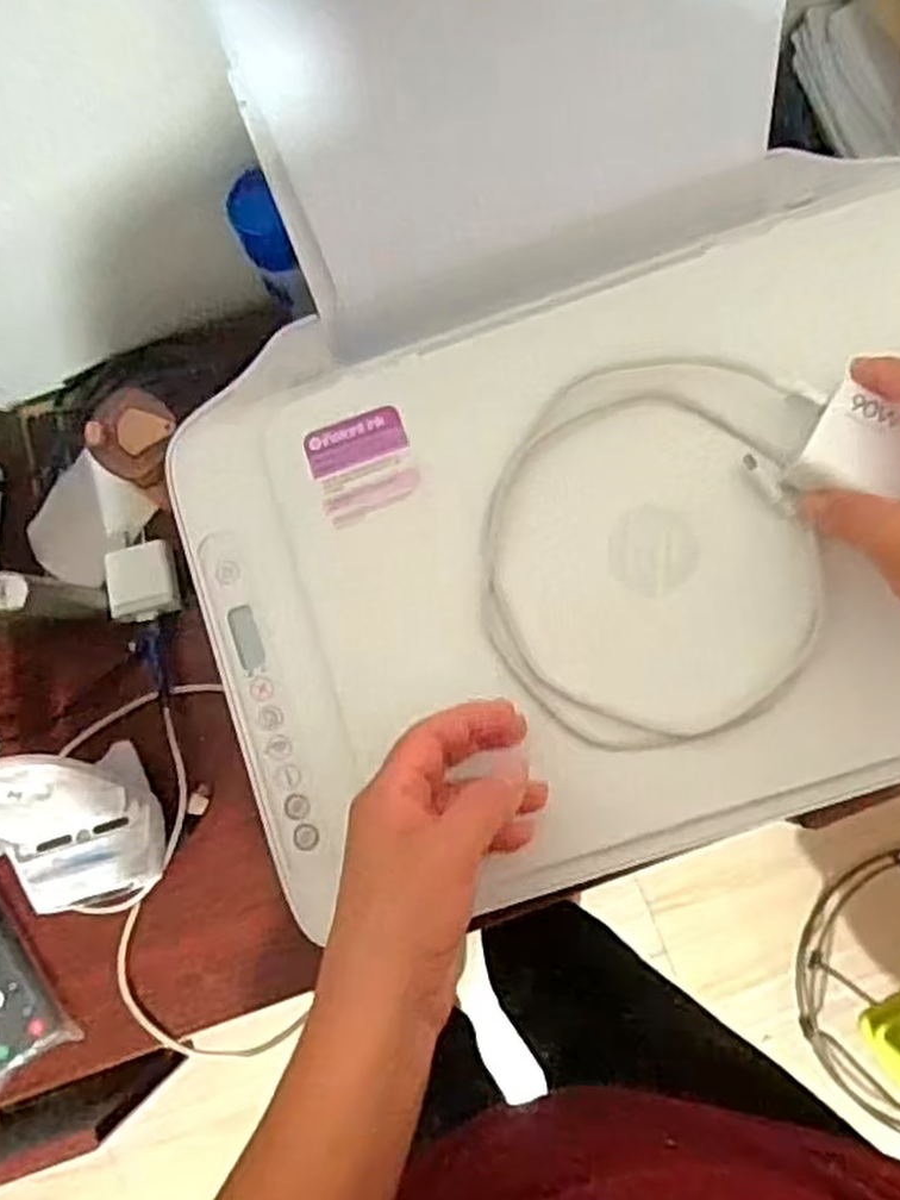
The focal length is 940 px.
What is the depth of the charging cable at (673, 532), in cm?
43.0
